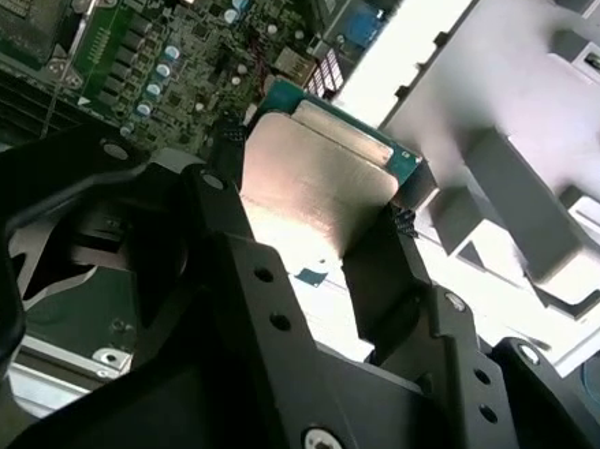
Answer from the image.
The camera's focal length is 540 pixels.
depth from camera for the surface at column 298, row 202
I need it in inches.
5.9 in.

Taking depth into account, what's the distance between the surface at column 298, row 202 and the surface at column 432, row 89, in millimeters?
My estimate is 237 mm.

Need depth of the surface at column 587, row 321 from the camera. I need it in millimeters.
It's 480 mm away.

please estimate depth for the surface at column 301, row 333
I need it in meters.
0.079 m or so.

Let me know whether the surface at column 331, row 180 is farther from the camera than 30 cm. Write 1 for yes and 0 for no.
0

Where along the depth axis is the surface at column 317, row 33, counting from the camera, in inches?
12.0 in from the camera.

